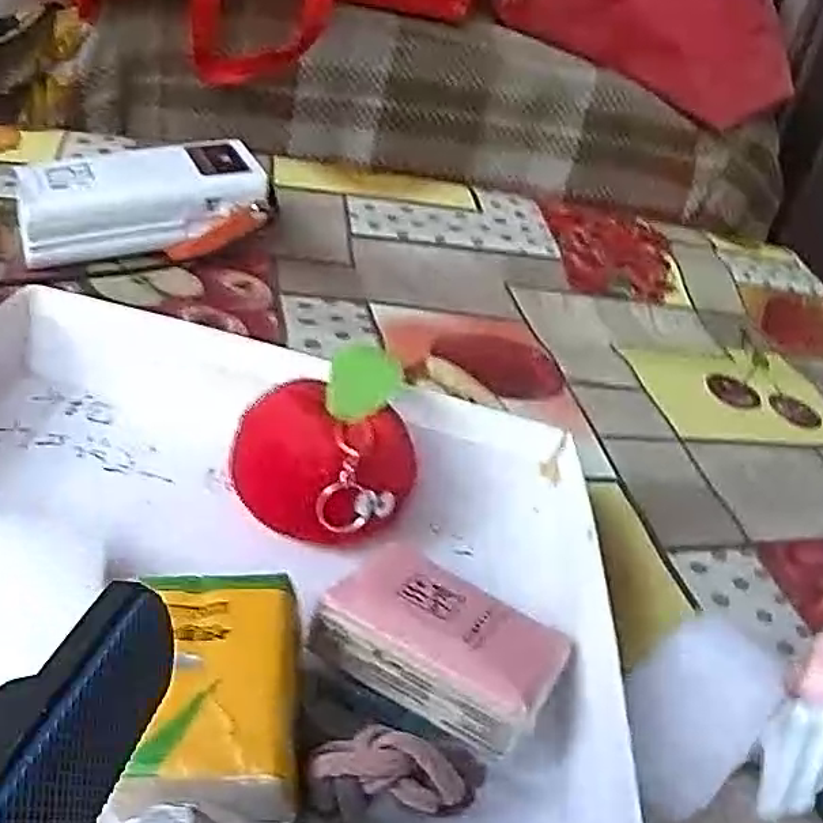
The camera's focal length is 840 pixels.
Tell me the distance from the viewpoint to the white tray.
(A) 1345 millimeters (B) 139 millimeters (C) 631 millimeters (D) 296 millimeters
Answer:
D
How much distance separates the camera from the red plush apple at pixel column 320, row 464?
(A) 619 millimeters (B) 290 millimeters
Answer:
B
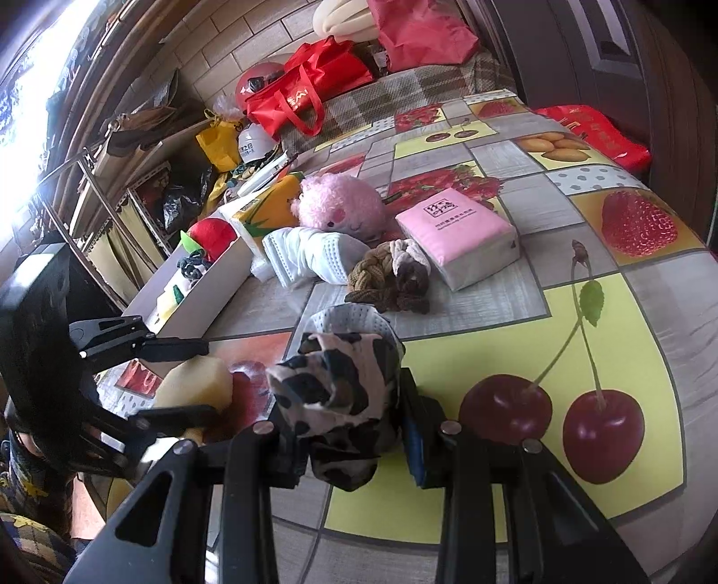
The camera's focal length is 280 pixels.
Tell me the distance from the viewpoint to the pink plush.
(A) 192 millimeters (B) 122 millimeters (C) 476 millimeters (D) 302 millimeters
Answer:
A
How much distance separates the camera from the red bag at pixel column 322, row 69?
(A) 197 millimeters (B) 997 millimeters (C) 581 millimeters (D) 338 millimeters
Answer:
C
